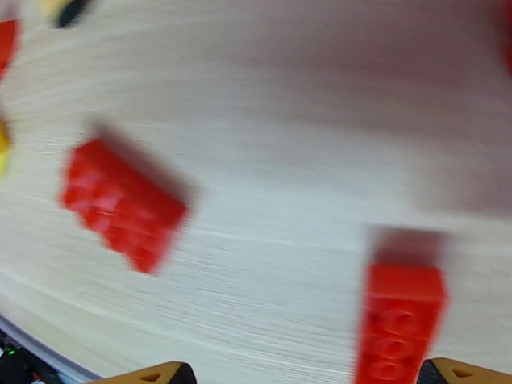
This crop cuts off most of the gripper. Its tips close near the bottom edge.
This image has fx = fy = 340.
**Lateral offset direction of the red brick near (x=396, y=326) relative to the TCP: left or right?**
right

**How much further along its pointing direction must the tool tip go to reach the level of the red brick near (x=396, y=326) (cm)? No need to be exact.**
3 cm

